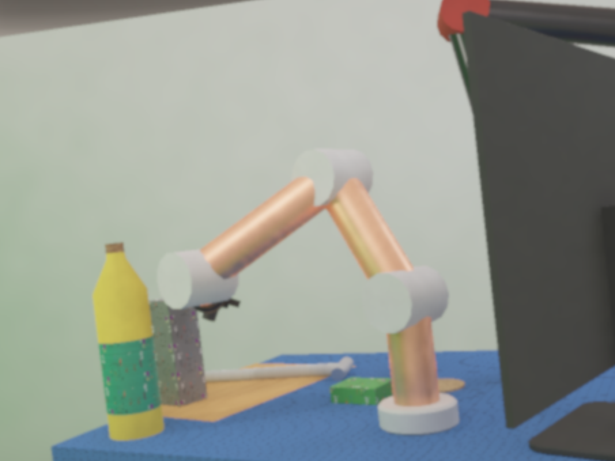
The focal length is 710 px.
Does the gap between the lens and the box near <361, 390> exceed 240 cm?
nope
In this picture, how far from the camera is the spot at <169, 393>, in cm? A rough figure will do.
130
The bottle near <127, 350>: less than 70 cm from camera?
nope
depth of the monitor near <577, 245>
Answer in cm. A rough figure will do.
80
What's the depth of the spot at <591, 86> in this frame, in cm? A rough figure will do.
88
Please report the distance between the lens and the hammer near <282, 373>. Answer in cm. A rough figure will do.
144
